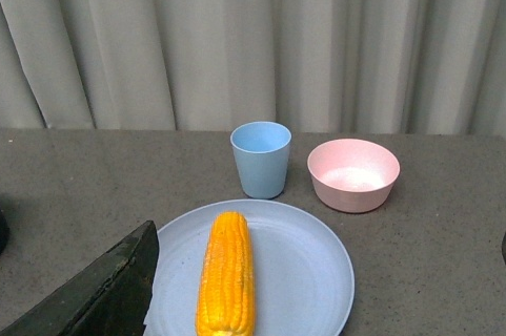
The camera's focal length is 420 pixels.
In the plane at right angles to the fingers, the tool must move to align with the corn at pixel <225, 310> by 2.4 inches to the left and 9.1 inches down.
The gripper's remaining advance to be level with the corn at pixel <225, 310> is 6.1 inches.
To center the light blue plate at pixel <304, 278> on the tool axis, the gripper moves 0.3 inches to the right and 10.8 inches down.
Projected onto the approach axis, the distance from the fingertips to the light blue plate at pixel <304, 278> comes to 8.9 inches.
